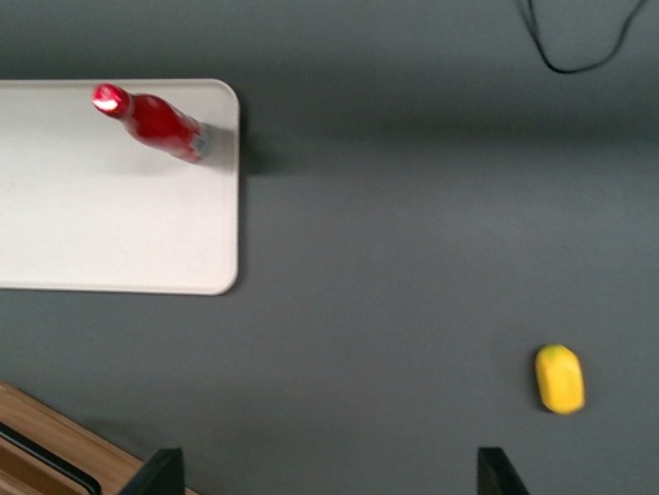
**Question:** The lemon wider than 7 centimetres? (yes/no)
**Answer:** no

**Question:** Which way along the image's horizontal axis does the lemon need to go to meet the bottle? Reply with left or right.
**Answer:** left

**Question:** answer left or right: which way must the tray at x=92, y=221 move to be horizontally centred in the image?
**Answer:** right

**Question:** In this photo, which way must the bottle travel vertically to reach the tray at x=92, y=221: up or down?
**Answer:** down

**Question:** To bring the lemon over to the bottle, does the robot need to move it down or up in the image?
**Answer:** up

